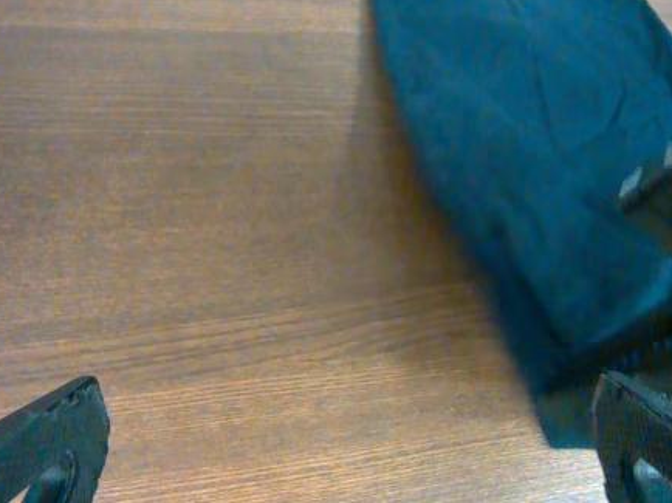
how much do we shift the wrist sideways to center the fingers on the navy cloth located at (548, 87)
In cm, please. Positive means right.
+17.4
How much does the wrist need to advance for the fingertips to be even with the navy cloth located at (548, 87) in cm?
38.8
